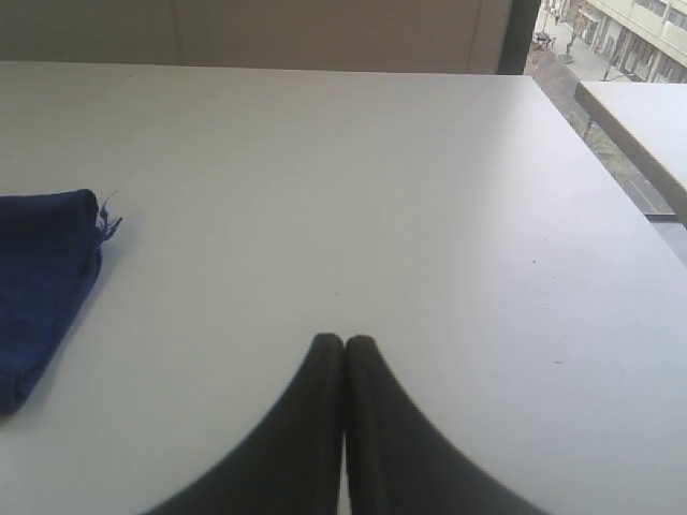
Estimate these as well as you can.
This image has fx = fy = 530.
- Depth check: which is nearer the camera, the spot at pixel <440, 90> or the spot at pixel <659, 190>?
- the spot at pixel <659, 190>
- How much extra distance from the camera does the spot at pixel <99, 162> have compared with the spot at pixel <309, 482>? Roughly is fine.
- 433 millimetres
- what depth is the spot at pixel <588, 249> at
Roughly is fine.
- 409 millimetres
- From where this photo was taken, how far away is the spot at pixel <405, 350>? Roughly is fine.
- 324 millimetres
- Estimate the camera's range to the spot at pixel <165, 498>. Roughly is fine.
- 251 millimetres
- Say how far the spot at pixel <165, 498> is from the spot at pixel <440, 90>. Roughly is fine.
- 548 millimetres
